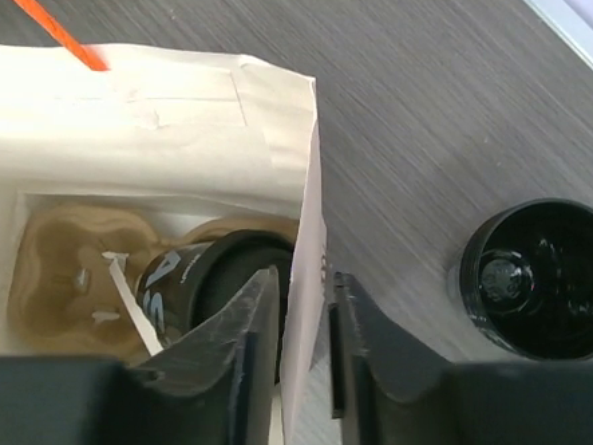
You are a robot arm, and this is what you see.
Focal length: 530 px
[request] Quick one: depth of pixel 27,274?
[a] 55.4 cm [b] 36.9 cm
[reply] b
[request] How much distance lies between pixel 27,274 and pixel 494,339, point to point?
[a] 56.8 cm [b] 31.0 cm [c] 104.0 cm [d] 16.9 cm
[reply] b
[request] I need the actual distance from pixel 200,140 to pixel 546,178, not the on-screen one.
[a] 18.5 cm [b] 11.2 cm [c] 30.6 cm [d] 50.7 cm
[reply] c
